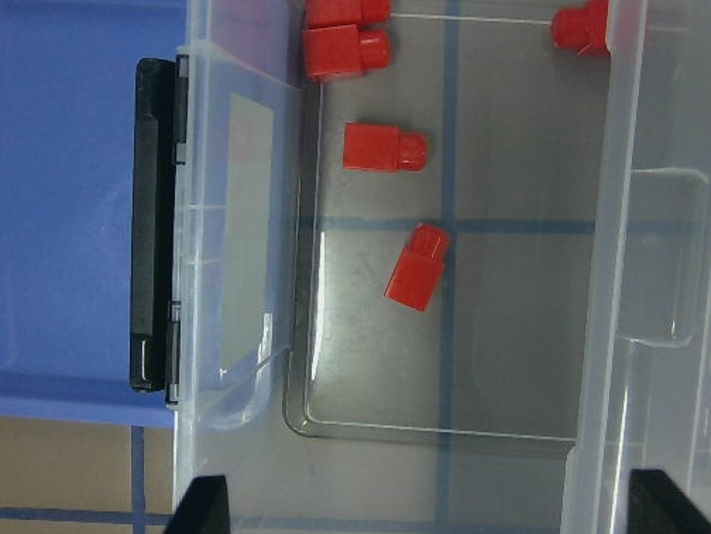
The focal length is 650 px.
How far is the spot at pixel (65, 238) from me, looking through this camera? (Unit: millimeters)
507 millimeters
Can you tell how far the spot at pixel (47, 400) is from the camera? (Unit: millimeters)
504 millimeters
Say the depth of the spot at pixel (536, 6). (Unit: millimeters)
452 millimeters
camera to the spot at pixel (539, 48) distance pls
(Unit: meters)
0.456 meters
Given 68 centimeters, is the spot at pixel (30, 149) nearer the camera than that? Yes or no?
yes
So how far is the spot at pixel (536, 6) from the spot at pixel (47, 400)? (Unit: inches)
18.2 inches
